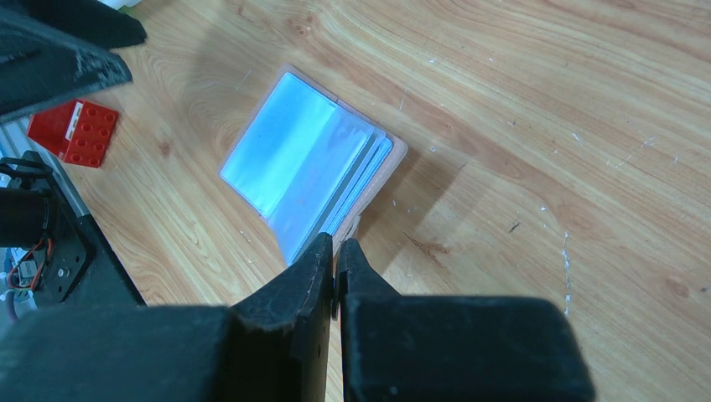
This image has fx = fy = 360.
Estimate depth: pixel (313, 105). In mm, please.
Roughly 251 mm from the viewpoint.
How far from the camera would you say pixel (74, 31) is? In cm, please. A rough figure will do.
Its depth is about 23 cm.
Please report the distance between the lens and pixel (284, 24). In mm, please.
285 mm.
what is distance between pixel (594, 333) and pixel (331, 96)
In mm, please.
208 mm or so.
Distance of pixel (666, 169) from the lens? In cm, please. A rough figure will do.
I'd estimate 17 cm.
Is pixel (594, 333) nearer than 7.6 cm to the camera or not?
No.
